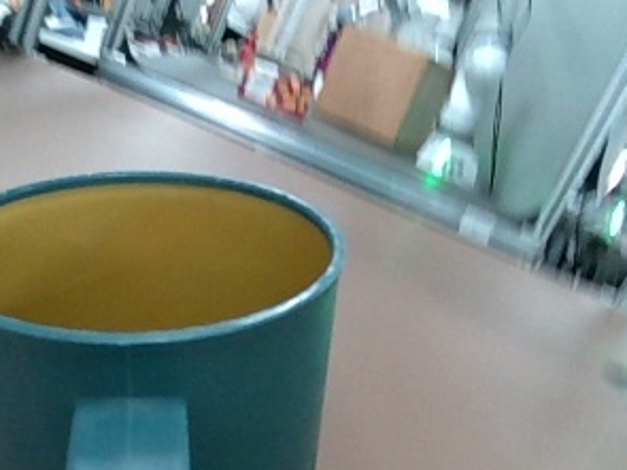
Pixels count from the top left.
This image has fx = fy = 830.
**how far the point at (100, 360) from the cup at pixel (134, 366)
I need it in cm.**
0.5

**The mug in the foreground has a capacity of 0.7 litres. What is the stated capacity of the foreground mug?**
0.7 litres

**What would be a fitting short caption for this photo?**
Teal mug in a cluttered workspace

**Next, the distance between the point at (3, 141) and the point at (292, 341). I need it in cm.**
73.3

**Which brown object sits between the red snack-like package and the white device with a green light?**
A cardboard box

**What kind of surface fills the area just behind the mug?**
A plain pinkish-beige surface

